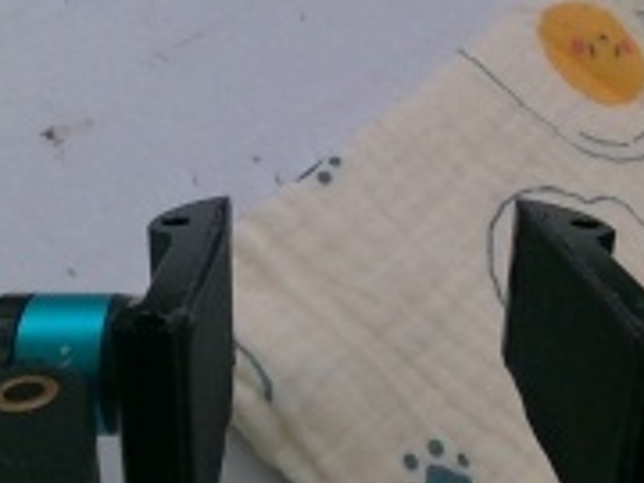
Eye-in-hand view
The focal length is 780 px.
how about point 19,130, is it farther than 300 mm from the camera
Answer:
No.
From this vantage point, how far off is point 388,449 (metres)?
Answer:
About 0.152 m.
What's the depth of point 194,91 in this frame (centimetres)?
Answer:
About 21.4 cm.
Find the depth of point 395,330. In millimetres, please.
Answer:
About 170 mm.
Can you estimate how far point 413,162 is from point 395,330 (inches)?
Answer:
About 1.9 in.
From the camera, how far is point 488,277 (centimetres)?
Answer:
About 18.4 cm.
